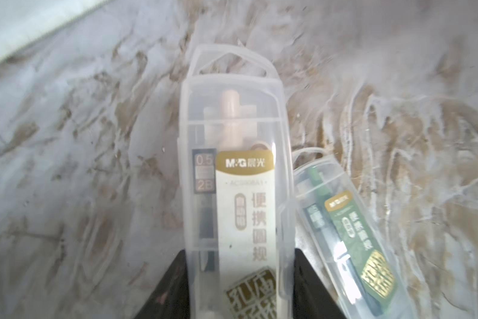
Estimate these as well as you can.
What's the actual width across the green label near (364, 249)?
2.2 centimeters.
